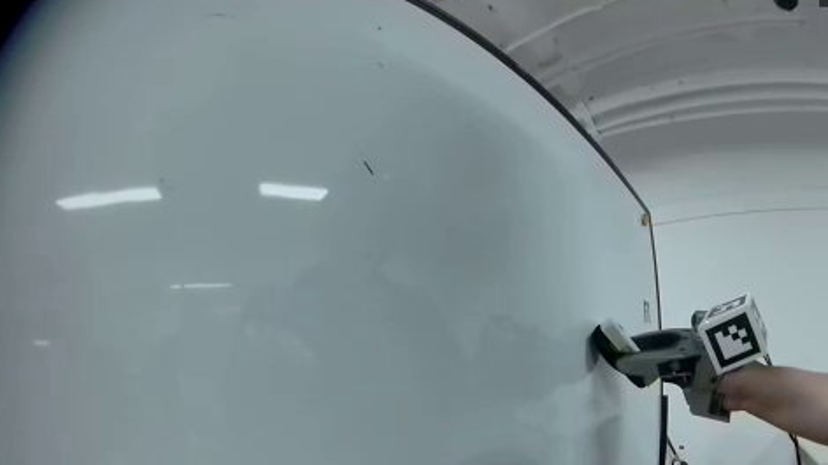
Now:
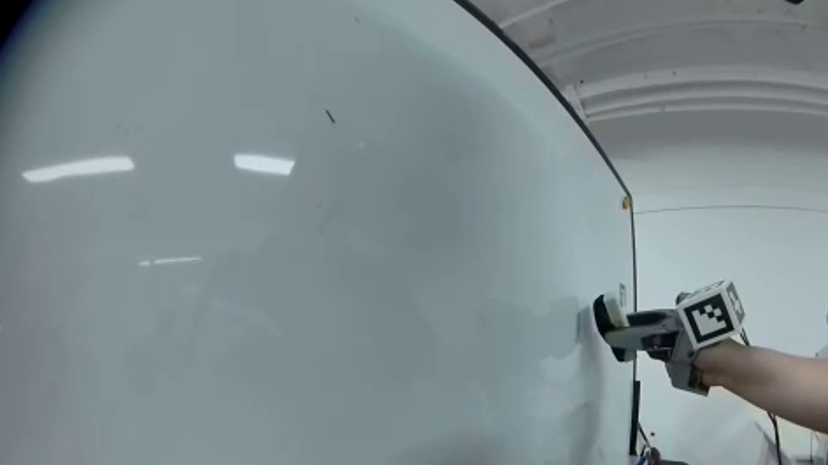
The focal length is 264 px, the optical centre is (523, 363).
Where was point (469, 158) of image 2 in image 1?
[491, 193]
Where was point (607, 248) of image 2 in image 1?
[627, 266]
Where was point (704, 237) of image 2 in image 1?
[724, 245]
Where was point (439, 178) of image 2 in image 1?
[465, 215]
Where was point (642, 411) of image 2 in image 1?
[670, 426]
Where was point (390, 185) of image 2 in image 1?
[421, 225]
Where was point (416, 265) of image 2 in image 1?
[449, 299]
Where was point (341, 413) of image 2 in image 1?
[384, 437]
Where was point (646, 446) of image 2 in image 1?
[675, 460]
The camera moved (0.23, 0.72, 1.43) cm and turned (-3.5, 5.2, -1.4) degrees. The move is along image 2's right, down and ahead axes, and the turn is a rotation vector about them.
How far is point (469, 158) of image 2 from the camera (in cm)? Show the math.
In image 1: (491, 193)
Lens distortion: too large to triangulate
Depth: about 21.2 cm
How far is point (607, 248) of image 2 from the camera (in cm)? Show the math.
In image 1: (627, 266)
Lens distortion: too large to triangulate
Depth: about 53.6 cm
